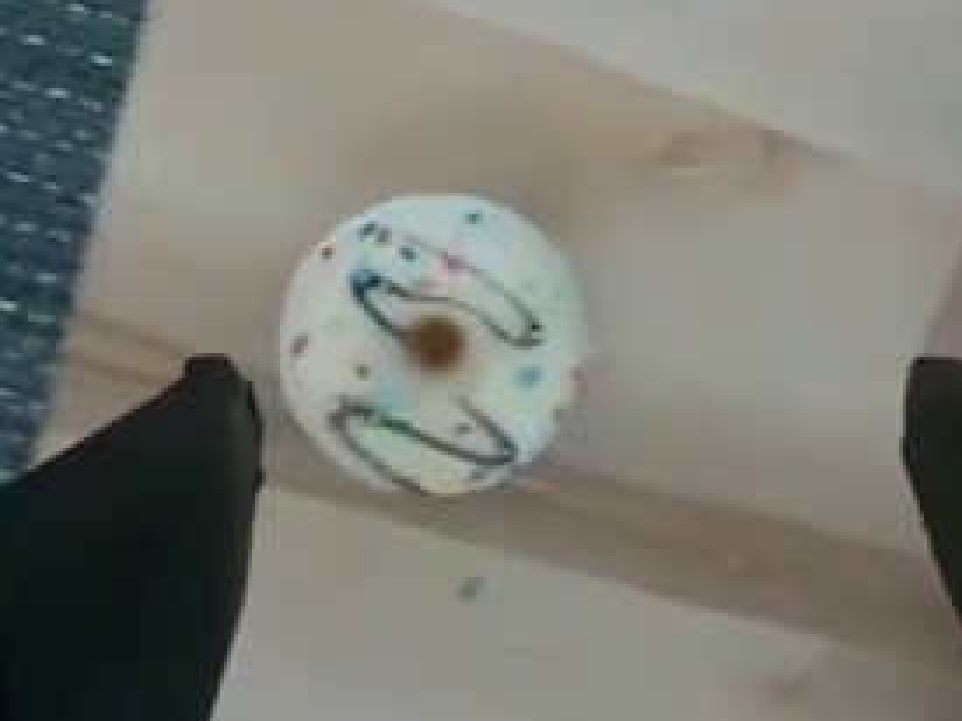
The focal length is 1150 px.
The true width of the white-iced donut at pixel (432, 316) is 1.9 in.
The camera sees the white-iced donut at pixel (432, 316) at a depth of 7.1 in.
